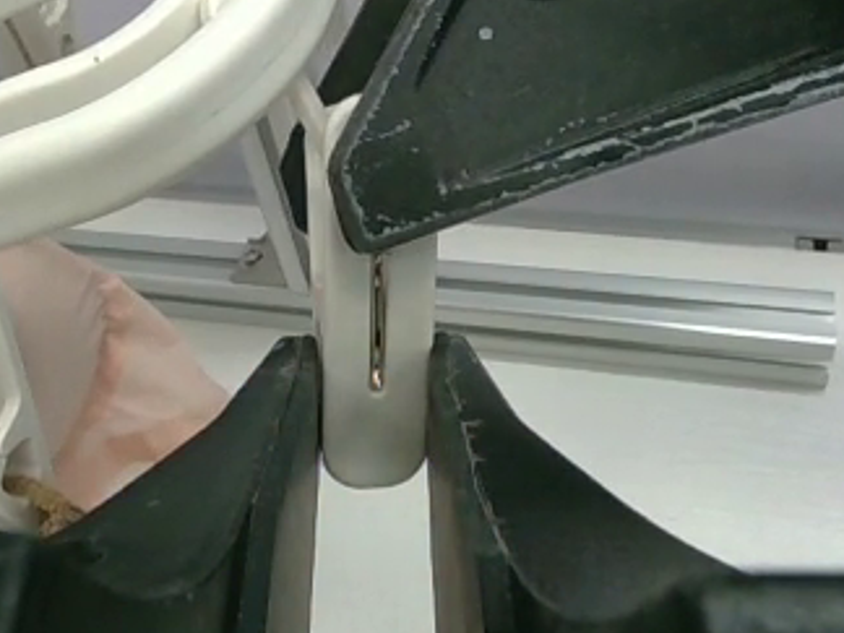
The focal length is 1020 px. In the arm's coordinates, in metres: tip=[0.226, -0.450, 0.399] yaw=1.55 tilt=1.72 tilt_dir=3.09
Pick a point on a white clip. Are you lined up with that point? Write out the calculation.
White clip: pixel (371, 303)
Going straight down, the gripper lands at: (371, 364)
Offset right in the image ≈ 0.004 m
Offset up in the image ≈ -0.008 m, ignoring height (the point only appears above the landing spot because of the viewpoint)
Image right, in the arm's axes = (cos(yaw), sin(yaw)) = (cos(1.55), sin(1.55)) = (0.021, 1.000)
Image up, in the arm's axes = (-sin(yaw), cos(yaw)) = (-1.000, 0.021)
Move = offset right × image right + offset up × image up = 0.004 × (0.021, 1.000) + (-0.008) × (-1.000, 0.021) = (0.008, 0.004) m
Goal = tip + move = (0.226, -0.450) + (0.008, 0.004) = (0.234, -0.446) m
Length of the move = √(0.008² + 0.004²) = 0.009 m
Lined up (within 0.02 m)? 0.009 < 0.02, so yes
